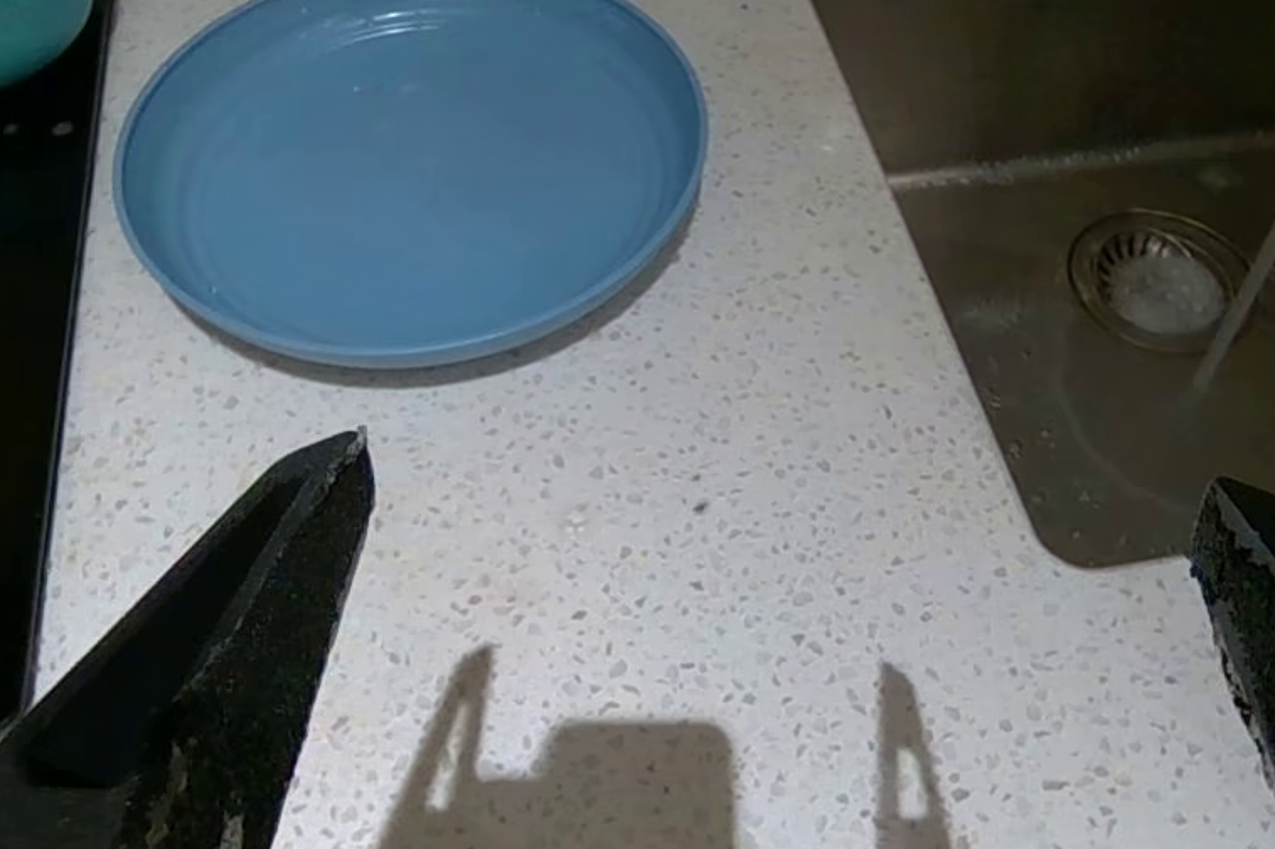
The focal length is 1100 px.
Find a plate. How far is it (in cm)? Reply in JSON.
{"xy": [408, 152], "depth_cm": 40.2}
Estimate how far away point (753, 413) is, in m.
0.349
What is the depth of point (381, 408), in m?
0.347
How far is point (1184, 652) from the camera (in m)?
0.309
